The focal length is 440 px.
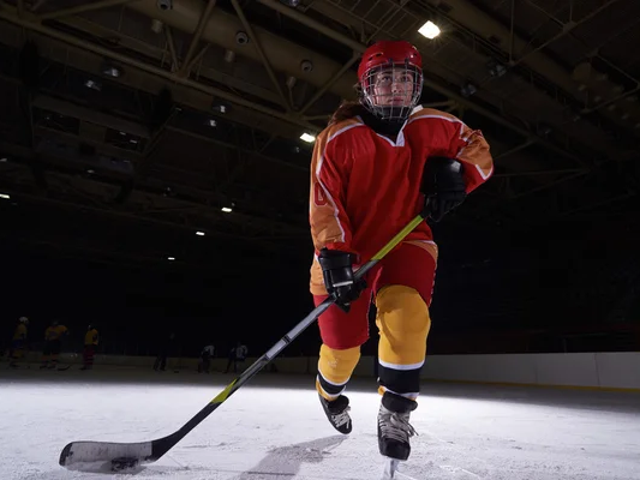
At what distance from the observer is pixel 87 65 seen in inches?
260

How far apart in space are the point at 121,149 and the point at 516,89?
24.5ft

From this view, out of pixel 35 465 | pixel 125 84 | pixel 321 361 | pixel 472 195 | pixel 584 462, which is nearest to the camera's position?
pixel 35 465

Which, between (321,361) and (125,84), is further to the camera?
(125,84)

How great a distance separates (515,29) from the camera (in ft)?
19.9

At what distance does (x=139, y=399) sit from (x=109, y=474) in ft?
8.68

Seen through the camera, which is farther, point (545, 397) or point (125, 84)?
point (125, 84)

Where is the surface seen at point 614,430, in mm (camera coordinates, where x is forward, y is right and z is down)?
(2449, 1630, 1055)

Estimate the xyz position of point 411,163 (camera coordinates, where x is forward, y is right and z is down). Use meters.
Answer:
(1.73, 0.36, -0.30)

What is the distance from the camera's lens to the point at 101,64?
651cm

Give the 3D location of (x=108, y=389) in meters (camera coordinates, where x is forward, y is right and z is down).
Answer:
(4.65, -2.26, 1.60)

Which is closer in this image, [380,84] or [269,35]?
[380,84]

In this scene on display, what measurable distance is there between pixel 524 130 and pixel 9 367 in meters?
11.7

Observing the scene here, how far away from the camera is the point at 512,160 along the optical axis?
30.0ft

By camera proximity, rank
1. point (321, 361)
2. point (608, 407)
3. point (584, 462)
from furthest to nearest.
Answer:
point (608, 407)
point (321, 361)
point (584, 462)

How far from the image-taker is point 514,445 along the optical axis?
6.05 feet

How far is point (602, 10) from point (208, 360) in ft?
45.2

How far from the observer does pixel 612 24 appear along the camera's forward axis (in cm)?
579

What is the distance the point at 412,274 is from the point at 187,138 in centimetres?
810

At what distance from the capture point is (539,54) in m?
6.34

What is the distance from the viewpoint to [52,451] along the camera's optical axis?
1480mm

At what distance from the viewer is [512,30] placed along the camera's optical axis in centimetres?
571

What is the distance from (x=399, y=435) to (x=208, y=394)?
388 cm
